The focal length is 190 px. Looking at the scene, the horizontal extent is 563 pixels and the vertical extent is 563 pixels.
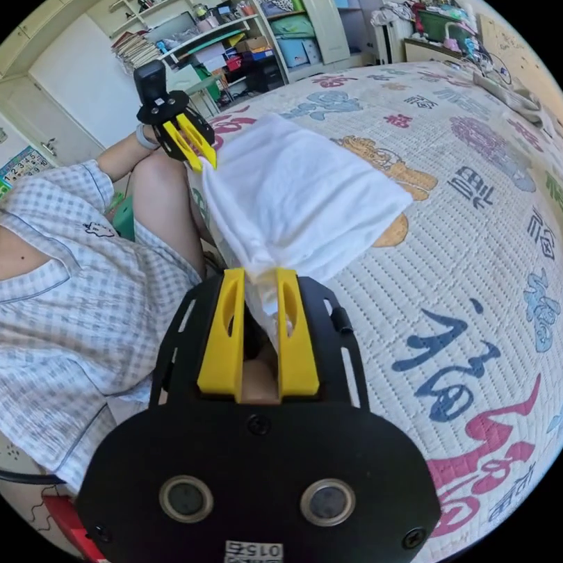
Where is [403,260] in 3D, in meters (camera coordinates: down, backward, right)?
(-0.016, -0.144, 0.101)

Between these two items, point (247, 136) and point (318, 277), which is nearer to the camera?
point (318, 277)

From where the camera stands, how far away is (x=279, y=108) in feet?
0.94

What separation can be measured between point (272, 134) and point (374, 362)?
29.0 centimetres

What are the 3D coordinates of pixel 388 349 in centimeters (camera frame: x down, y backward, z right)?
(4.8, -12.4, 7.6)

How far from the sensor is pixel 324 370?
2.59 inches

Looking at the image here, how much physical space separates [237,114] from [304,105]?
0.448ft

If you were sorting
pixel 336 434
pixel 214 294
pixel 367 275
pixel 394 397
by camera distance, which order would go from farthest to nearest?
pixel 367 275 → pixel 394 397 → pixel 214 294 → pixel 336 434

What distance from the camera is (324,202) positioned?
0.17 meters

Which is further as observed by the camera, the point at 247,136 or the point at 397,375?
the point at 247,136

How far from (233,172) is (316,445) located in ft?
0.88

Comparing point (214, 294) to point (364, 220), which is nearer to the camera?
point (214, 294)

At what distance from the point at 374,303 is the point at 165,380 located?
139 millimetres

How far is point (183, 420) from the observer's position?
43 millimetres

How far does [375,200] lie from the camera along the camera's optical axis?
163 mm

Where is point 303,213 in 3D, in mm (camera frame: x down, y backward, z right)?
(-61, -172, 21)

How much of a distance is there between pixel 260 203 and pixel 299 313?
0.462 feet

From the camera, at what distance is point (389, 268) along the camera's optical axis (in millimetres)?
145

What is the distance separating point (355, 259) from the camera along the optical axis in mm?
156

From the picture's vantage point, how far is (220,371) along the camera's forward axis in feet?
0.20

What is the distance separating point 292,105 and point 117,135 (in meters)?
2.11

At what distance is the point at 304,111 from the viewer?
0.27 meters

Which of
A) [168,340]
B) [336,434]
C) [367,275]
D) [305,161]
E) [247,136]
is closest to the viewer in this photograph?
[336,434]
